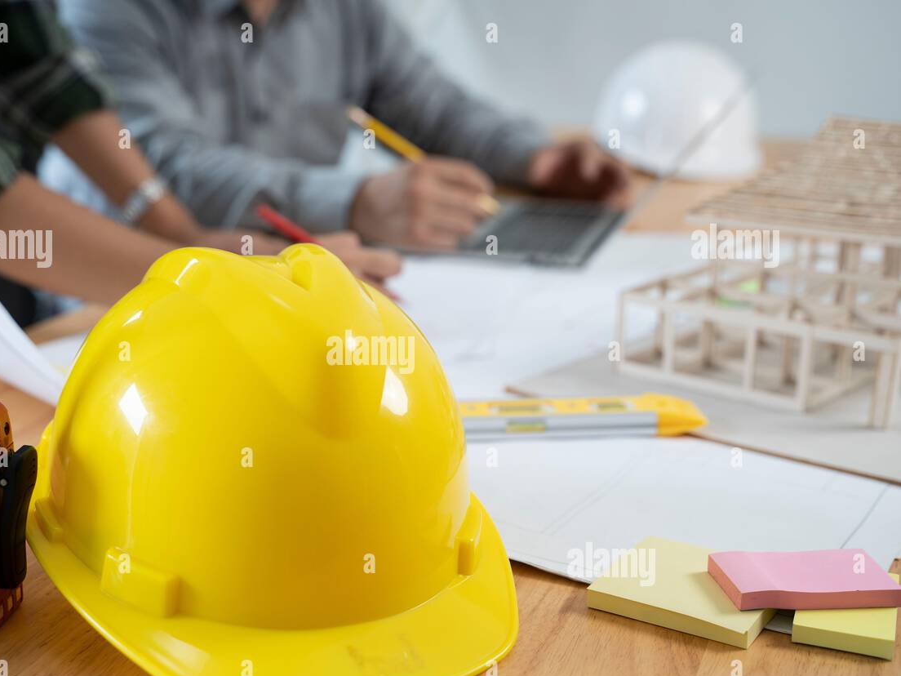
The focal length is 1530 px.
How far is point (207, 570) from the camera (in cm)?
81.5
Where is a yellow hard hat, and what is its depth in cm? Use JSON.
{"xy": [270, 491], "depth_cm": 80.5}
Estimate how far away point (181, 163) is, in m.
1.440
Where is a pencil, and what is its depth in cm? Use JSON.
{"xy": [403, 147], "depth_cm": 151.9}
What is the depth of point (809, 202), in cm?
109.1
